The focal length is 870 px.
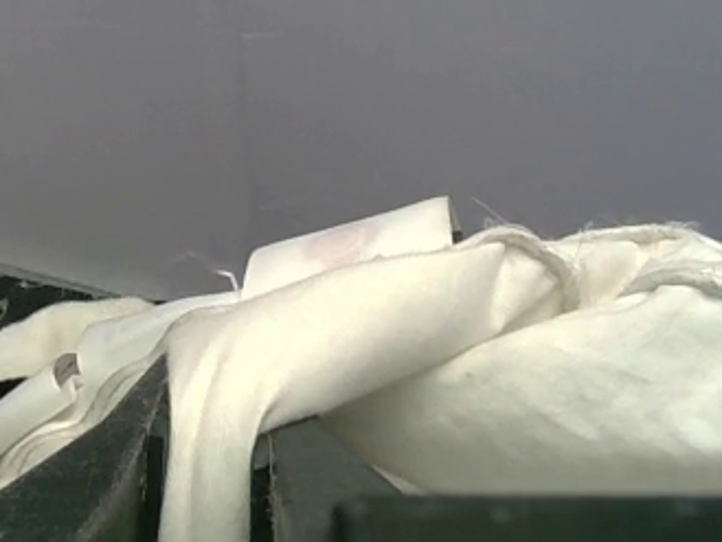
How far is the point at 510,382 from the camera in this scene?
5.12 inches

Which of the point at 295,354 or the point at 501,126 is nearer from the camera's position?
the point at 295,354

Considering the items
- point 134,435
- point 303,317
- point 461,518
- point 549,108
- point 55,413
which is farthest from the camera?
point 549,108

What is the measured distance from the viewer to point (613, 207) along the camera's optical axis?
542mm

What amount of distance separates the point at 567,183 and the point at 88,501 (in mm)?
497

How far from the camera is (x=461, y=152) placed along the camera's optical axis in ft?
1.84

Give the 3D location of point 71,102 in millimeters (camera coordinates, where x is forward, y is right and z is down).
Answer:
(673, -233, -136)

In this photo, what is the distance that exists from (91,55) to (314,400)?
1.939 ft

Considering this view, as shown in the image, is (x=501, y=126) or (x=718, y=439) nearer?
(x=718, y=439)

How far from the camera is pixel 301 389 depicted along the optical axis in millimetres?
113

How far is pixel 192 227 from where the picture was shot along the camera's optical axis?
69.2 centimetres

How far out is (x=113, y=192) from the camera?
2.324 feet

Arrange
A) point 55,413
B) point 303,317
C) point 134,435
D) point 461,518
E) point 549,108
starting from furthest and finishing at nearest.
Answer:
point 549,108, point 55,413, point 303,317, point 134,435, point 461,518

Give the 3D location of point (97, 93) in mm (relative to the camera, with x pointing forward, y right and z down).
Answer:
(659, -206, -139)

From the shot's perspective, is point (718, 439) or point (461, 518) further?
point (718, 439)

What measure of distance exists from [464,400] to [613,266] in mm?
35

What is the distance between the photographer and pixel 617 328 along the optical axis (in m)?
0.13

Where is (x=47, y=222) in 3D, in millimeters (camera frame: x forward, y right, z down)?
(765, -287, -44)

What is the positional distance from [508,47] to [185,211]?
295 mm

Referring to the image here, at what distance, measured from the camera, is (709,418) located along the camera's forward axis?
0.13 meters

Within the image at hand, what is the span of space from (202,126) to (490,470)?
1.760 feet

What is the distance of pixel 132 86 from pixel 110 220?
5.37 inches

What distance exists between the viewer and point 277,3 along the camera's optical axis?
55.8cm
